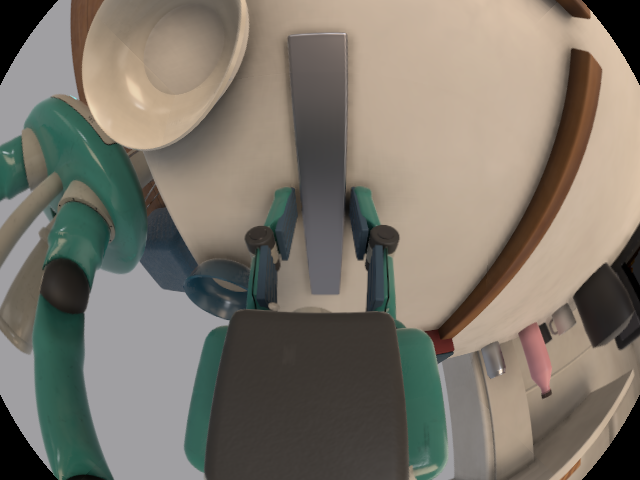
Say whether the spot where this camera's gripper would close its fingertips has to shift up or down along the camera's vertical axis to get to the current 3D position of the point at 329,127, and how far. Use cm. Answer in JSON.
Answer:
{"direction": "up", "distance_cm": 4.5}

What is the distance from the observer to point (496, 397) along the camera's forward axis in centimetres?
41.3

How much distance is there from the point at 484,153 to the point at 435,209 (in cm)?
5.8

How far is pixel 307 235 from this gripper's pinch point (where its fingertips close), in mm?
31

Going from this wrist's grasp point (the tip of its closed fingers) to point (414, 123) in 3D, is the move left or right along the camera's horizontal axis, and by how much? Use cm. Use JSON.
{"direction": "right", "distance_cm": 5.4}

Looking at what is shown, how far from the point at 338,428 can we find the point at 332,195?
12.8cm

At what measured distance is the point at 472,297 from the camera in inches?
8.89

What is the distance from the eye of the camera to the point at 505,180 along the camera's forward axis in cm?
12.1

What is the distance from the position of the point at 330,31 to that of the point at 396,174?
96 mm

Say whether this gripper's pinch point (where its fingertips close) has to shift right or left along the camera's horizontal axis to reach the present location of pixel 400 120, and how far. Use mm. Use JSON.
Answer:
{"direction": "right", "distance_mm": 45}

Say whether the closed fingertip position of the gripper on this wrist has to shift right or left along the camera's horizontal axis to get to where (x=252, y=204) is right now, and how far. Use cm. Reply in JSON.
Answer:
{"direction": "left", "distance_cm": 5.1}

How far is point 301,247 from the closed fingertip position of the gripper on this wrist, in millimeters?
51

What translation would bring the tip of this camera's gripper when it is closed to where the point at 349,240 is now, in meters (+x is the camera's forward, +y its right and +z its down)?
(0.036, 0.022, 0.017)

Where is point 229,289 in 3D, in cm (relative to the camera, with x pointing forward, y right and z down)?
(23.0, -10.6, 5.8)

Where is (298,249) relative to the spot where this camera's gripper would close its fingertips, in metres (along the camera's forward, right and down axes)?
(0.044, -0.020, 0.025)

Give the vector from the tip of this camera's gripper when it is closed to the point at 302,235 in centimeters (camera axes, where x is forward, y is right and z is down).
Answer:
(3.3, -1.6, 1.3)

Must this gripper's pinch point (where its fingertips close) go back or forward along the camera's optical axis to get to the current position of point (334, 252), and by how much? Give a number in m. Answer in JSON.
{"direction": "forward", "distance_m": 0.039}

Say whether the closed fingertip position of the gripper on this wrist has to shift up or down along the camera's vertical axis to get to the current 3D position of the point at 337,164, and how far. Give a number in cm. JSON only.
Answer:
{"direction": "up", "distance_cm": 2.8}

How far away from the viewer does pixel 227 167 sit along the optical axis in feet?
0.418

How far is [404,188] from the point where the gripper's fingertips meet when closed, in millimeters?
59
